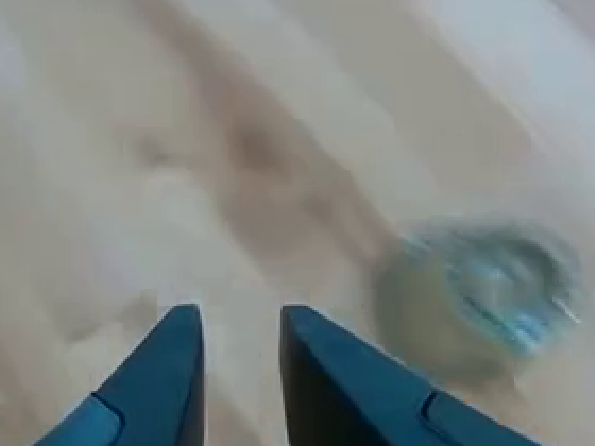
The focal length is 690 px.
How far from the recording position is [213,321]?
0.314m

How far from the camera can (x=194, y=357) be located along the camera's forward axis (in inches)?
3.33

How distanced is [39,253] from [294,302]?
12.5cm

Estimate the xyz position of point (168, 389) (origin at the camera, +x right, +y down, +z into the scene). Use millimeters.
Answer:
(-14, 18, 74)

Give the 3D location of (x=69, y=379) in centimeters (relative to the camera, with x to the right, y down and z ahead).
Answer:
(-10.7, 7.3, 30.9)

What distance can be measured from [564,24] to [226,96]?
0.160m

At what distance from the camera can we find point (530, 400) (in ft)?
1.003

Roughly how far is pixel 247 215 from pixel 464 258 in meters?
0.098

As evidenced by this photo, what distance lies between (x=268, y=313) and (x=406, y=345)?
62mm

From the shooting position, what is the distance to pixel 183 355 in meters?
0.084

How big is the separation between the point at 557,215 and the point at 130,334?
198 mm

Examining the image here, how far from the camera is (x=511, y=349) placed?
0.310 metres

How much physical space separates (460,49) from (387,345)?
14.2 cm

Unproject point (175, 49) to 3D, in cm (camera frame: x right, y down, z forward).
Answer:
(-6.2, -8.7, 34.1)

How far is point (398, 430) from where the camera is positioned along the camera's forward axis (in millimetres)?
69

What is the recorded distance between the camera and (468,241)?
1.049 feet

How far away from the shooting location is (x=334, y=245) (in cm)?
32.0

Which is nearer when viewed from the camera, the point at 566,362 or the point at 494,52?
the point at 566,362

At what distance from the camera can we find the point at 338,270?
31.8 centimetres
